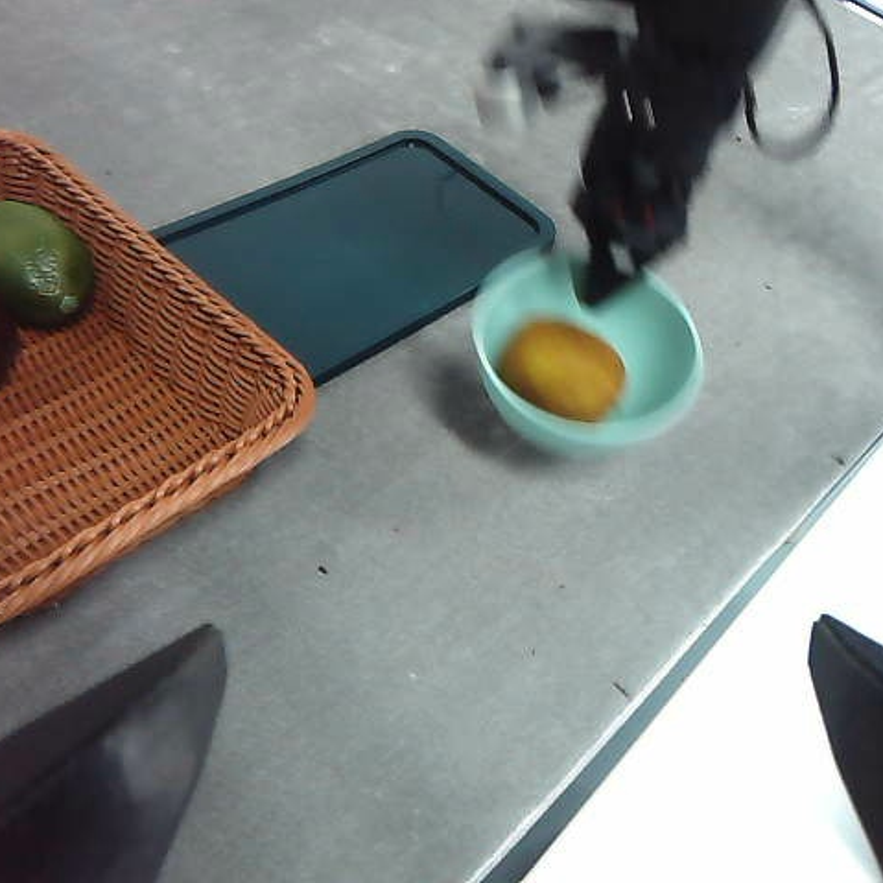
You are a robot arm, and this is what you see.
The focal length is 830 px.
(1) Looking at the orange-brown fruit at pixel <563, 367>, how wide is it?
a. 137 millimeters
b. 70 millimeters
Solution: b
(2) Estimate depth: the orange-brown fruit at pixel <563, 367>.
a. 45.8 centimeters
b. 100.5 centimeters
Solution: a
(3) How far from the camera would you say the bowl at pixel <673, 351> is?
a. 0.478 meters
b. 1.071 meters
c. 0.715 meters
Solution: a
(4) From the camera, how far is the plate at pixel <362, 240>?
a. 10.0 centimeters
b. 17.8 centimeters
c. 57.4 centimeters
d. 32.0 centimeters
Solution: c
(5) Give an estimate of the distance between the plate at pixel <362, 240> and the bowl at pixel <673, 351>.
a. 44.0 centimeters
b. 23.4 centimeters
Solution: b
